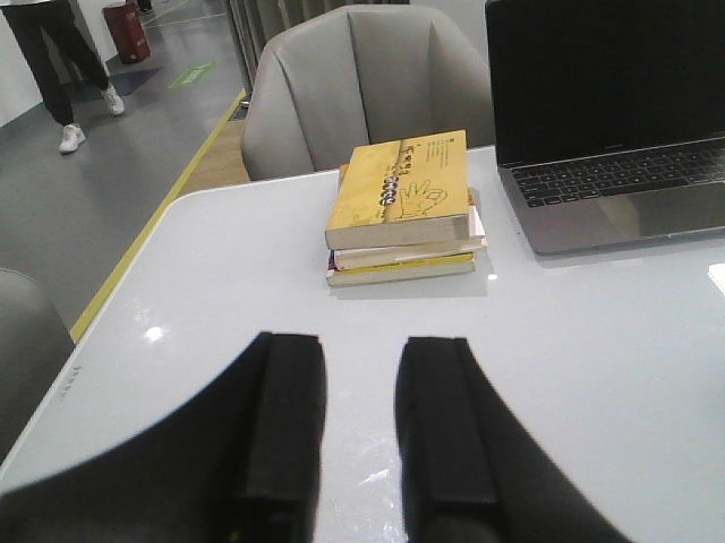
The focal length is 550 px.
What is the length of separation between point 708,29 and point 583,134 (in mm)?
177

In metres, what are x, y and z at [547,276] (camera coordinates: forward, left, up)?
(0.542, -0.179, -0.029)

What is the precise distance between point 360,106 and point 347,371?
0.722 meters

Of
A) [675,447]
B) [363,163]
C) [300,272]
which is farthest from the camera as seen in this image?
[363,163]

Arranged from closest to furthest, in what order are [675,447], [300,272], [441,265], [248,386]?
1. [248,386]
2. [675,447]
3. [441,265]
4. [300,272]

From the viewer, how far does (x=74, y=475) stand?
0.064 meters

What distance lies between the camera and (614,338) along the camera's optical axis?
0.459m

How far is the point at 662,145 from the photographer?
2.329 feet

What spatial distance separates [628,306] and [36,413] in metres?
0.533

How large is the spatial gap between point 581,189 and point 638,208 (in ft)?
0.236

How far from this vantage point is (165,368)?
1.726 feet

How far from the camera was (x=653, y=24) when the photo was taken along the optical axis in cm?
66.1

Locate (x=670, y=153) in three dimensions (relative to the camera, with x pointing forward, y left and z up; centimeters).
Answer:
(68.6, -37.5, 11.4)

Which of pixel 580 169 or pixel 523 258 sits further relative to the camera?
pixel 580 169

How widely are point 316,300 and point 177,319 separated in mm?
151

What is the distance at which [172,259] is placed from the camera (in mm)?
698

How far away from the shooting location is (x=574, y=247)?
56.0 centimetres

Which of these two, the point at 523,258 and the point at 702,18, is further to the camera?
the point at 702,18

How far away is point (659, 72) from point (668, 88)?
2.4 centimetres

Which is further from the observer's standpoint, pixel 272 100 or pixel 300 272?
pixel 272 100

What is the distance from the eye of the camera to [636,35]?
66.7 cm

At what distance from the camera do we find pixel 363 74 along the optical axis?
1073 mm

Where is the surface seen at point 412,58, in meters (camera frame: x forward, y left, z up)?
(1.037, -0.092, 0.351)
